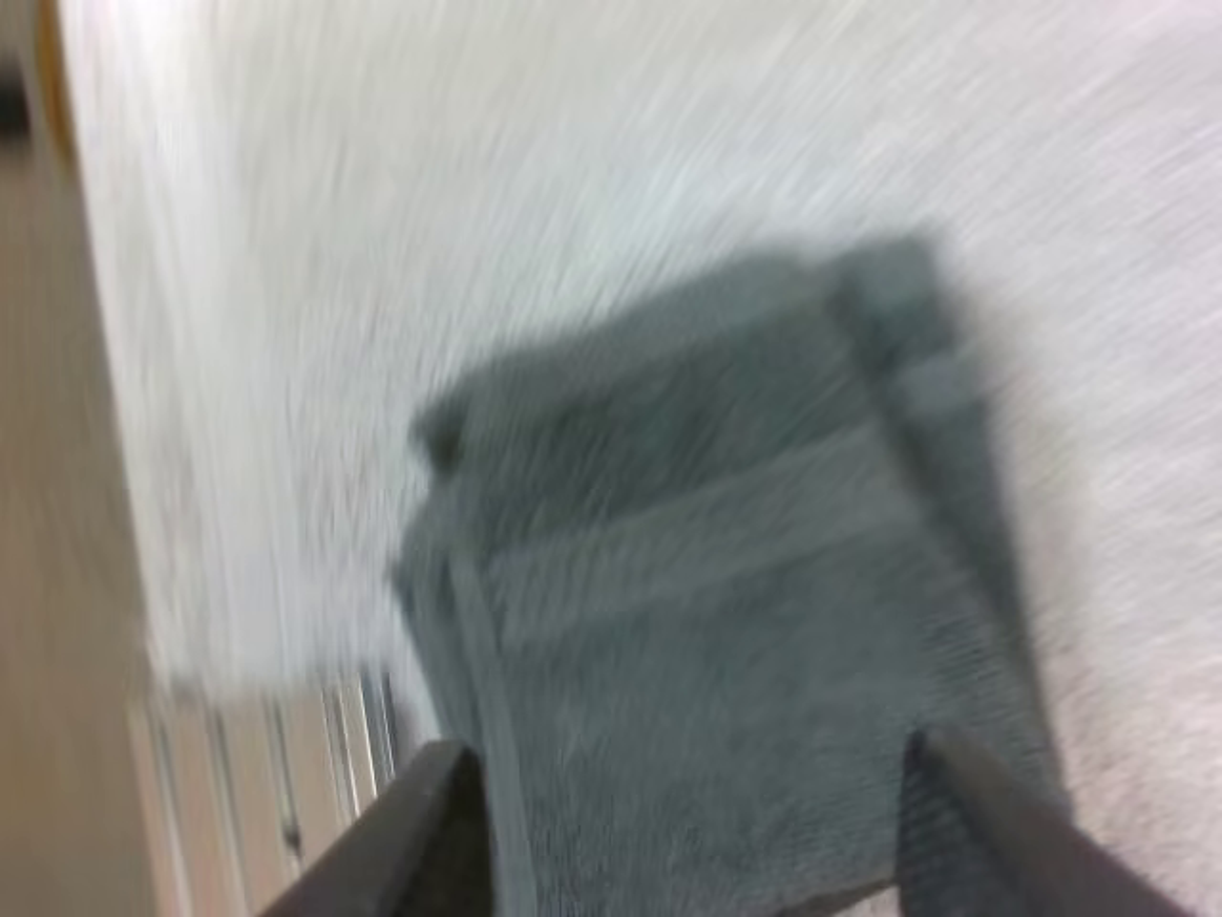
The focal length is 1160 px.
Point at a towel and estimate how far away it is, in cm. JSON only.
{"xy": [707, 562], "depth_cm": 28.0}
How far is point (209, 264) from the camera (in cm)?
31.5
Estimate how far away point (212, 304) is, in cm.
31.8
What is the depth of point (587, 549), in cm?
28.6
